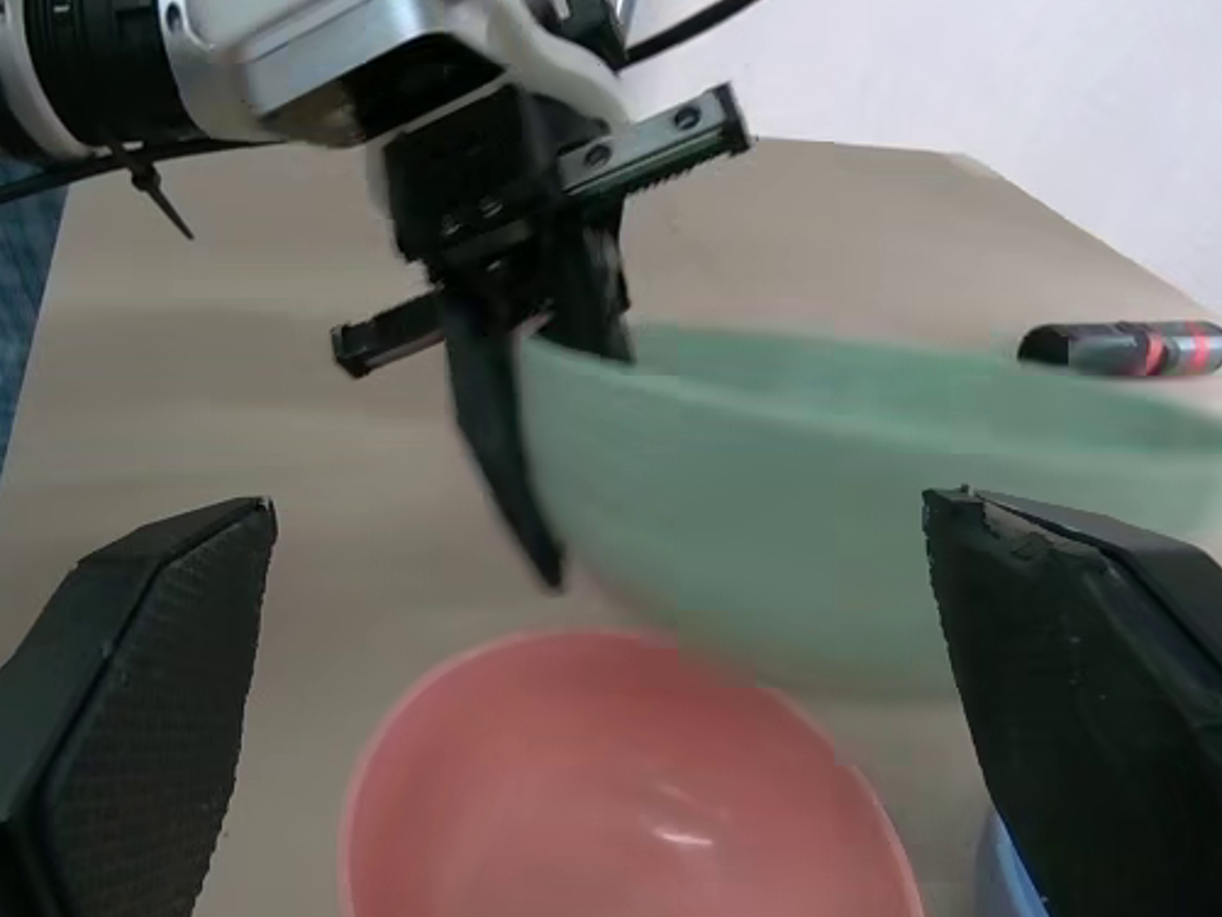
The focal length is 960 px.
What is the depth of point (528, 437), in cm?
20.5
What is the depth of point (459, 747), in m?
0.273
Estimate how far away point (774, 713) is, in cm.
27.8
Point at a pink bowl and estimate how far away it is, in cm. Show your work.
Location: (589, 818)
Endpoints: (347, 815), (884, 815)
Size in the image = 884 - 347 = 537 px
Real size ≈ 14.1 cm
Distance = focal length · real size / size in the image = 960 · 14.1 / 537 = 25.2 cm
